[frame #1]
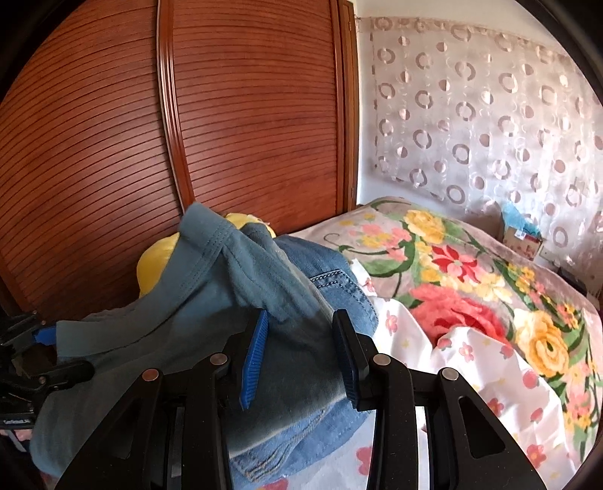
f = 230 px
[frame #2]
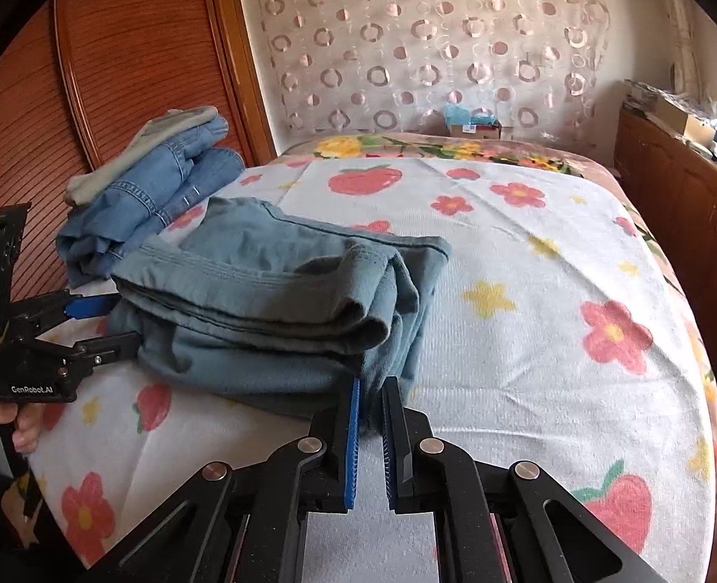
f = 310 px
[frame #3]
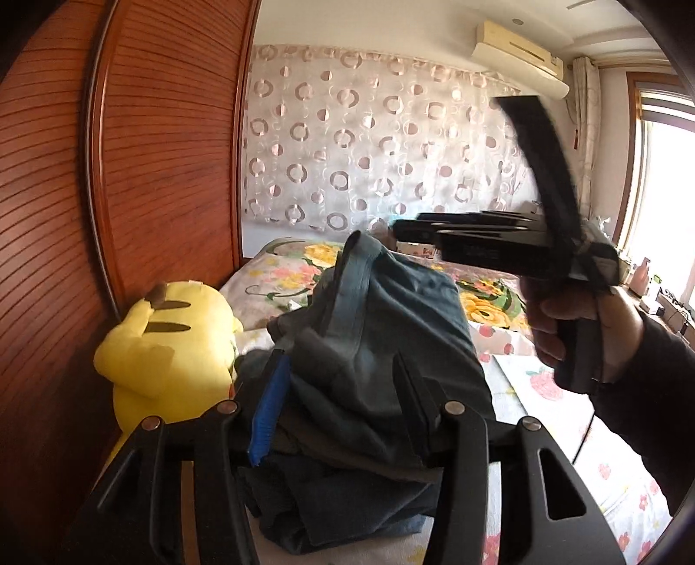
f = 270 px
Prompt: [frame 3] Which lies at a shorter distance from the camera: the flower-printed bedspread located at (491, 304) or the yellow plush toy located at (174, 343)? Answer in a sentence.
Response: The yellow plush toy is nearer.

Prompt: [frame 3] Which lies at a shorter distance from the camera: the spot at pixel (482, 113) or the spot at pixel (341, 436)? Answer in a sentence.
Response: Pretty sure it's the spot at pixel (341, 436).

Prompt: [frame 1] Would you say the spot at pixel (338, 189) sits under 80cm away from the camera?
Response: no

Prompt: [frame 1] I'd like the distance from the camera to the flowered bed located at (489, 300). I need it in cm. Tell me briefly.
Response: About 53.6cm from the camera.

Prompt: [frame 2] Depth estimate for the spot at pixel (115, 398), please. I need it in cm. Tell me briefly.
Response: Estimated at 15.7cm.

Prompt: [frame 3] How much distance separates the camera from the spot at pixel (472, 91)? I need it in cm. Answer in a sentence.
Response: The camera is 136.1cm from the spot at pixel (472, 91).

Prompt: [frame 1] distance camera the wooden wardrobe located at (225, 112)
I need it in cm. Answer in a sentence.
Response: The depth is 64.9cm.

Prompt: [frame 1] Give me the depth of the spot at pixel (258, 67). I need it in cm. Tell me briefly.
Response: Looks like 62.6cm.

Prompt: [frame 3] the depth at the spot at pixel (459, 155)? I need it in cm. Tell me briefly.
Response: Approximately 162.6cm.

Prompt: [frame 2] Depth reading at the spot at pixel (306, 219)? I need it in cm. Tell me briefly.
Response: Around 26.4cm.

